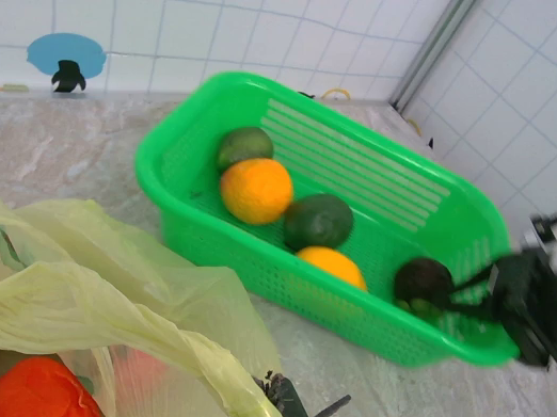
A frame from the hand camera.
Width-wise, the orange fruit near (257, 191) comes in at 7.5 centimetres.
Of the green basket and the orange fruit near (257, 191), the lower depth value goes to the orange fruit.
